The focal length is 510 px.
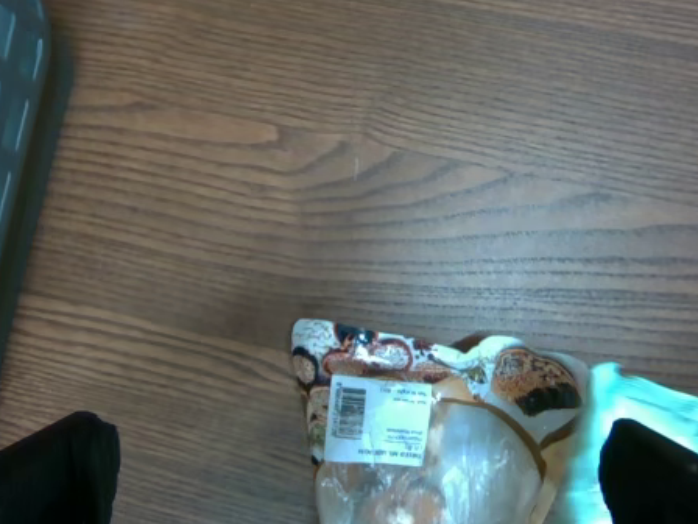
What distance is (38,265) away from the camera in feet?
0.945

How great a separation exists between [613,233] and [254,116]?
0.680 ft

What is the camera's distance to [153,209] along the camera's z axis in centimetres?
28.6

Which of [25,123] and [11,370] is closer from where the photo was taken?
[25,123]

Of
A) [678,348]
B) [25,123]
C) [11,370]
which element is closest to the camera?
[25,123]

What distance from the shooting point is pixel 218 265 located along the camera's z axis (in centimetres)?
28.2

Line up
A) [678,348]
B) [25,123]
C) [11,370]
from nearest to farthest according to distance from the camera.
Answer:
[25,123] < [678,348] < [11,370]

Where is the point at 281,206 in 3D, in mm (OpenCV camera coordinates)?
(-38, -31, 282)

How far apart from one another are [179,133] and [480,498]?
9.85 inches

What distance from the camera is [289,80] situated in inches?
11.26

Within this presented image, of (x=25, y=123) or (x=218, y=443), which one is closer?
(x=25, y=123)

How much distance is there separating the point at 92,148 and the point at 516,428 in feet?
0.905

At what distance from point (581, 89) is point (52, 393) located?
34.0cm

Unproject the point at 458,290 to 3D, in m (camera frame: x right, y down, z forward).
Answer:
(0.059, 0.016, 0.273)

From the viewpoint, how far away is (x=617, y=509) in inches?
3.52

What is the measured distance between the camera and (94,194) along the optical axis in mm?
289

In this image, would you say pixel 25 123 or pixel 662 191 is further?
pixel 662 191

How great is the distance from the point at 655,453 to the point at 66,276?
295 mm

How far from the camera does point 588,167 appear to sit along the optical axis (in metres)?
0.274

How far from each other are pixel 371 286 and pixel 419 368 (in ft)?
0.173

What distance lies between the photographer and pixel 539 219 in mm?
273

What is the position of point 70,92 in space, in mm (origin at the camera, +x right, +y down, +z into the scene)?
(-161, -98, 293)

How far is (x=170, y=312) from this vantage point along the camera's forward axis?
11.10 inches
